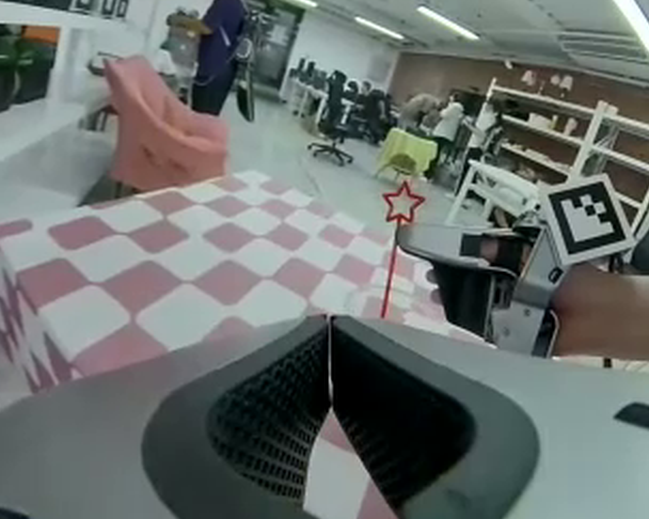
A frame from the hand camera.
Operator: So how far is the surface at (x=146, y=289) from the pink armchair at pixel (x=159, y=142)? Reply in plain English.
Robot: My estimate is 122cm.
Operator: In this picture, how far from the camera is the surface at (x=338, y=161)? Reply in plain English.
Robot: Roughly 425cm from the viewpoint.
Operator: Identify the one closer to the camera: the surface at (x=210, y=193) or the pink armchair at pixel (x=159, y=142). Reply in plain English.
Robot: The surface at (x=210, y=193) is closer to the camera.
